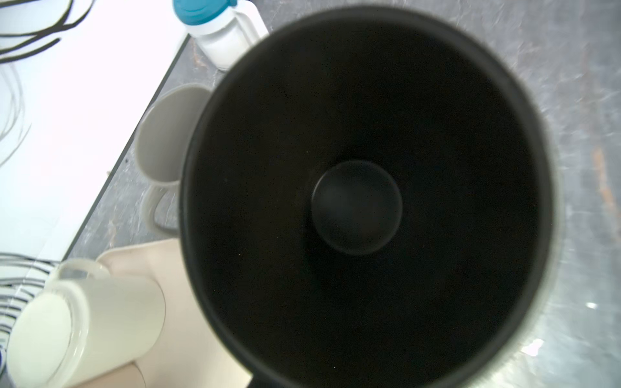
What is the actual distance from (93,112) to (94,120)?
0.038ft

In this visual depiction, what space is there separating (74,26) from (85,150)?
0.492 ft

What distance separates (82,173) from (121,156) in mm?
54

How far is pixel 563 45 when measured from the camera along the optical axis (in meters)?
0.228

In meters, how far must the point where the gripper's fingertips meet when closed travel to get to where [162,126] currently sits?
0.183

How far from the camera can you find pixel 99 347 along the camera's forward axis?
0.184 meters

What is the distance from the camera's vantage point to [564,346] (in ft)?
0.557

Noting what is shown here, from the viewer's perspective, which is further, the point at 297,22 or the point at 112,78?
the point at 112,78

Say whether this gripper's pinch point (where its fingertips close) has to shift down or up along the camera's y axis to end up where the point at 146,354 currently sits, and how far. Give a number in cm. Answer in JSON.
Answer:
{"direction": "down", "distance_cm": 11.2}

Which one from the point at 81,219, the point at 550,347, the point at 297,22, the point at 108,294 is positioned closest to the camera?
the point at 297,22

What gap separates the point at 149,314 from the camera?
0.753 ft

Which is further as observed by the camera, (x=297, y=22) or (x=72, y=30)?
(x=72, y=30)

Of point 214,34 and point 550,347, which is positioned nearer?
point 550,347

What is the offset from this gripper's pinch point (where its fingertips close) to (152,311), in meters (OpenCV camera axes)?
(-0.166, 0.063, 0.138)

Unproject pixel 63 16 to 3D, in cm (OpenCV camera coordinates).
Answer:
(-30.2, -20.9, 26.9)

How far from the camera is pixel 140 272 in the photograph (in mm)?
267

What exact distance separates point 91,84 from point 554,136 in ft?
1.837

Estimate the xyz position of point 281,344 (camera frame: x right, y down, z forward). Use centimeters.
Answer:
(-0.9, 4.3, 6.8)

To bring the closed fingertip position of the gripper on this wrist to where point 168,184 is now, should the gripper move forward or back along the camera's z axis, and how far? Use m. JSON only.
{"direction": "forward", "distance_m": 0.061}

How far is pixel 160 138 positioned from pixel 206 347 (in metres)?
0.200

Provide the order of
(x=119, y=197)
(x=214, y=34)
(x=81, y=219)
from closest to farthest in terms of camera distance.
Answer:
(x=214, y=34) → (x=119, y=197) → (x=81, y=219)

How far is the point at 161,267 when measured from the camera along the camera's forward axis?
263 millimetres

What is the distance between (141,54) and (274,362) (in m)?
0.462

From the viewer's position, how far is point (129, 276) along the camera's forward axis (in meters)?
0.242

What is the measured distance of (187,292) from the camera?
9.75 inches

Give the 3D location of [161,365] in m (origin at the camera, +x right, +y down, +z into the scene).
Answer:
(-0.159, 0.169, 0.234)

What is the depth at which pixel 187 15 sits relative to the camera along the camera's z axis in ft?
0.824
